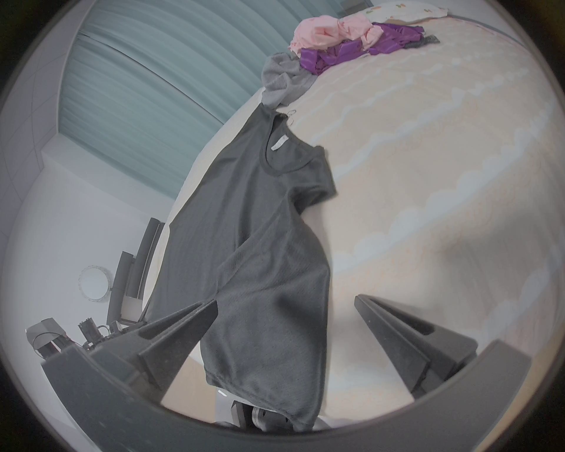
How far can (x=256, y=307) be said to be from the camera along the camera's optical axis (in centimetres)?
12.3

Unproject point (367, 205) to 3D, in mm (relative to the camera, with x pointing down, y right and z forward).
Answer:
(-15, 62, 103)

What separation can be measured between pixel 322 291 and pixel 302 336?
0.110ft

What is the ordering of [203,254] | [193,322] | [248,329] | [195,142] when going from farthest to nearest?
1. [195,142]
2. [203,254]
3. [248,329]
4. [193,322]

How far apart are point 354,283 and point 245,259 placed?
0.110 meters

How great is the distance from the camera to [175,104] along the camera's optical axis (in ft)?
3.593

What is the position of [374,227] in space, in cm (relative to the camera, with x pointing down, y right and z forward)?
(0.2, 6.2, 9.4)

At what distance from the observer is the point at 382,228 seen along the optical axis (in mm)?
90

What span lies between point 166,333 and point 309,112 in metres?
0.304

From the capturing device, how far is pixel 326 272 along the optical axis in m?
0.100

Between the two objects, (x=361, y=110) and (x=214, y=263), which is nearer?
(x=361, y=110)

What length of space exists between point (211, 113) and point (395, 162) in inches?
70.46

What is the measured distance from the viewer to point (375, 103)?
0.132 meters

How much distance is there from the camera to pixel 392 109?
113mm

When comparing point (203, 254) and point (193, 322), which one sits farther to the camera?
point (203, 254)

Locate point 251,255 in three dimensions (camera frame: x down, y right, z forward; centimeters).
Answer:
(3.1, -3.2, 15.5)

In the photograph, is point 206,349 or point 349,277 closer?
point 349,277

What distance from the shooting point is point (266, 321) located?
0.360ft

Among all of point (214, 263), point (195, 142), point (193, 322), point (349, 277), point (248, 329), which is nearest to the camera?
point (193, 322)

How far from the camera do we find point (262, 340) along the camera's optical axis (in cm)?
10.4

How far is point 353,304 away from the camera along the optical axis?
0.275 ft

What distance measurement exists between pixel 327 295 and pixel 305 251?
3.7 centimetres

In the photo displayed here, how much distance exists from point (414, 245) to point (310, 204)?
8.9cm
